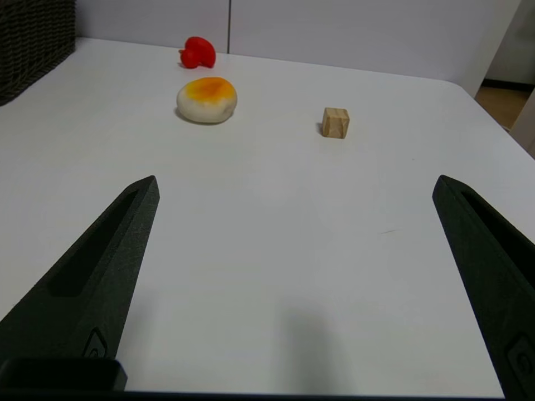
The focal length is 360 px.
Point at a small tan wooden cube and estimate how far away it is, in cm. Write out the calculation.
Location: (336, 118)
Edges: (334, 137), (337, 109)
Size in the image = √((337 − 334)² + (137 − 109)²) = 28 px
Real size ≈ 3.1 cm
Depth = focal length × real size / size in the image = 360 × 3.1 / 28 = 39.9 cm
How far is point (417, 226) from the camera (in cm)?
29.8
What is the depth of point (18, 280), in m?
0.216
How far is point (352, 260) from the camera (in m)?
0.259
